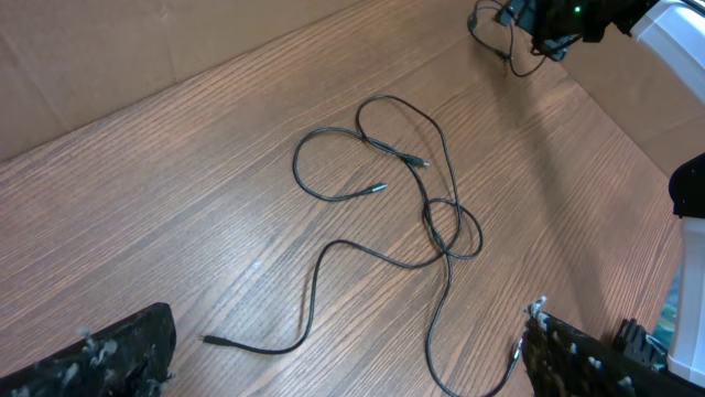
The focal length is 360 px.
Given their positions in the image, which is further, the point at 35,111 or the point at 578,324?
the point at 578,324

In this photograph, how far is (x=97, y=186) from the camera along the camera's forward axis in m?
0.43

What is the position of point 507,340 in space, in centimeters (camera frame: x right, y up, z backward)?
(22.8, -20.9, -52.7)

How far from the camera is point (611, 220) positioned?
69.6cm

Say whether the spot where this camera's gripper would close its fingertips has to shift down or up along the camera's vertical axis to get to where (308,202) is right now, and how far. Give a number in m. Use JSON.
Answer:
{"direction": "up", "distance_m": 0.029}

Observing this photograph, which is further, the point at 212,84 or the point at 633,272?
the point at 633,272

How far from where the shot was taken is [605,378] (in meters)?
0.07

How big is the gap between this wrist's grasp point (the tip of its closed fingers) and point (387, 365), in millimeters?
409

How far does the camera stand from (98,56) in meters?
0.39

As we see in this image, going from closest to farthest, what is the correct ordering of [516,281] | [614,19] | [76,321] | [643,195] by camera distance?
[76,321]
[614,19]
[516,281]
[643,195]

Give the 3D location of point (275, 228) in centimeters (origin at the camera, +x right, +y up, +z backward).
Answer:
(-10.4, -4.0, -47.8)

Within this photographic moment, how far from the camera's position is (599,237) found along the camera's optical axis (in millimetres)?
667

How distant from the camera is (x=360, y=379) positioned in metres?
0.44

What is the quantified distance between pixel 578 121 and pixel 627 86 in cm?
12.6

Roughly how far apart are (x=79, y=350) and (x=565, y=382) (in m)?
0.10

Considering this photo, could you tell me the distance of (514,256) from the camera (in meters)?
0.59

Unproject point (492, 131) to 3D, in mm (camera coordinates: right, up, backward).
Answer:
(264, 127, -676)

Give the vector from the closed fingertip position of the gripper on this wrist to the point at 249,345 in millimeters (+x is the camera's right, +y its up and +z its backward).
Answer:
(-121, -138, -322)

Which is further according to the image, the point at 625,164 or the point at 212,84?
the point at 625,164

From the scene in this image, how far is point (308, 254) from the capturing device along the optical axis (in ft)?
1.57

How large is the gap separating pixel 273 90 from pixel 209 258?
272 millimetres

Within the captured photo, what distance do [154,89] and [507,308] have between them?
0.60 meters

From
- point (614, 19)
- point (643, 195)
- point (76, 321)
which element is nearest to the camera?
point (76, 321)

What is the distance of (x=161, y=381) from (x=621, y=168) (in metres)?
0.93

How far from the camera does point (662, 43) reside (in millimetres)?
424

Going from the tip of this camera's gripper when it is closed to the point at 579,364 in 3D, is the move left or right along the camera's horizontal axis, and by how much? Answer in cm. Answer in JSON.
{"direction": "right", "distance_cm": 4.7}

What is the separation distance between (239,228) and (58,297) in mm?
198
